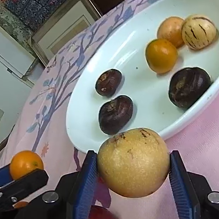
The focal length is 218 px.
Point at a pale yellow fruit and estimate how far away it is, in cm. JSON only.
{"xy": [133, 161], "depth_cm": 10.3}
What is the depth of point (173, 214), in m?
0.151
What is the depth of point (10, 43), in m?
1.387
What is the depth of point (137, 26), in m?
0.347
